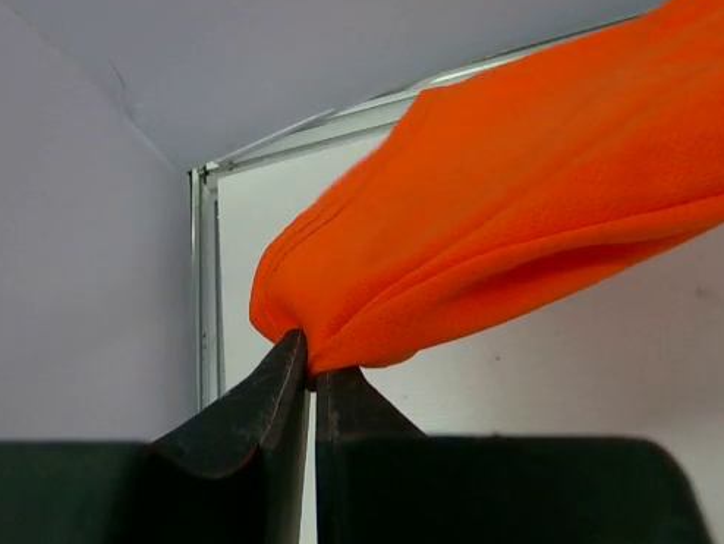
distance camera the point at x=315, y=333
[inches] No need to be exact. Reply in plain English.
The point at x=315, y=333 sits about 5 inches away.
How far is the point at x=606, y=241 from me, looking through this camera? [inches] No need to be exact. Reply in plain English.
It's roughly 5 inches from the lens.
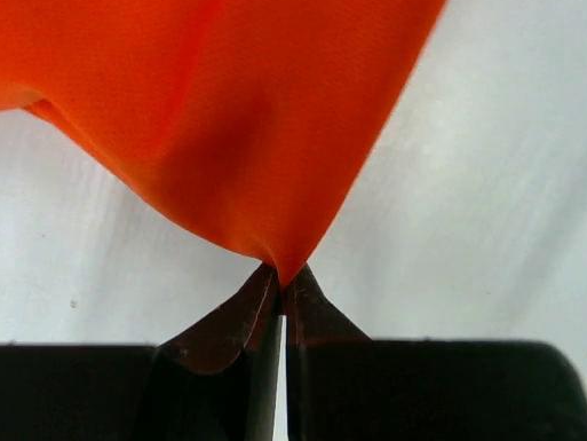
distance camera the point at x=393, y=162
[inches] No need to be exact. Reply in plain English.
The point at x=393, y=162 sits about 7 inches away.
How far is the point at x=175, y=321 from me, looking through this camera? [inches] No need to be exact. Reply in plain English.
It's roughly 8 inches from the lens.
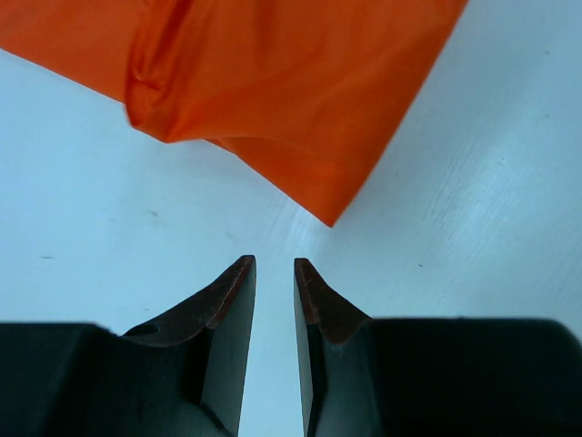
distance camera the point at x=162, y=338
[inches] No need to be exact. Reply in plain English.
The point at x=162, y=338 sits about 3 inches away.
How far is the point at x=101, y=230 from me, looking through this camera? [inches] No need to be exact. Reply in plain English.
It's roughly 13 inches from the lens.
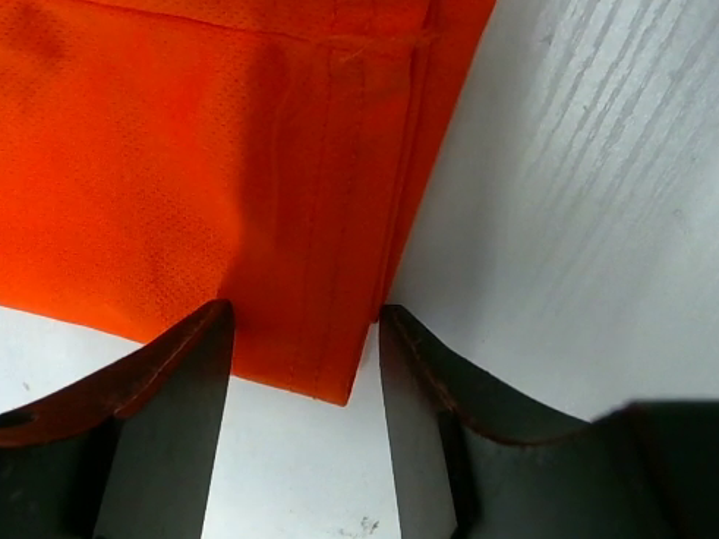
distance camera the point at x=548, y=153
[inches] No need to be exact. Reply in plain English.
The point at x=548, y=153 sits about 5 inches away.
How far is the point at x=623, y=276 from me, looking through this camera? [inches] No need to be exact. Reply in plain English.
It's roughly 5 inches from the lens.
